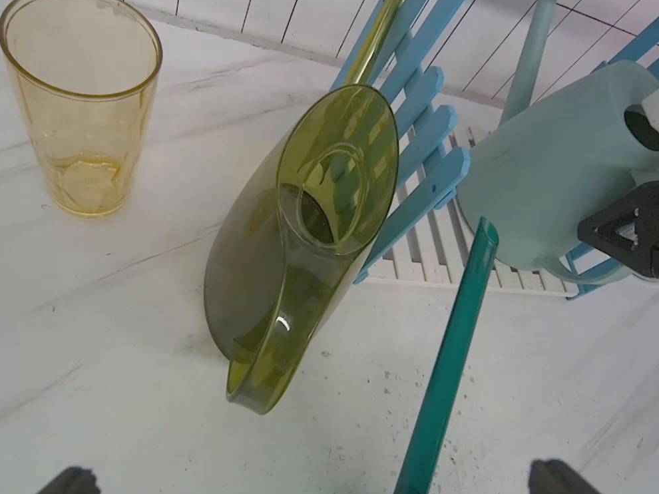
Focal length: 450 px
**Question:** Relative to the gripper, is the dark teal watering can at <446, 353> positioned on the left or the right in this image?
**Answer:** Right.

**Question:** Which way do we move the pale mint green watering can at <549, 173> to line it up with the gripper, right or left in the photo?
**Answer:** Left.

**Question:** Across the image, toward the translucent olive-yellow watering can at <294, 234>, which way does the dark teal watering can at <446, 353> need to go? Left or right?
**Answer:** Left.

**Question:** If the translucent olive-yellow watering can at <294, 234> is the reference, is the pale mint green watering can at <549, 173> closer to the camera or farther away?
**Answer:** Farther.

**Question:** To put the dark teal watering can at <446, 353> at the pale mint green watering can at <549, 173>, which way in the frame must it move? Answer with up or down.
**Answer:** Up.

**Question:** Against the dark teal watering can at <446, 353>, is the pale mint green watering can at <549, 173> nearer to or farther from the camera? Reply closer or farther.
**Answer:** Farther.

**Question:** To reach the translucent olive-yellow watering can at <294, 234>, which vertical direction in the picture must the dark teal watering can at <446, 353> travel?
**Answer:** Up.

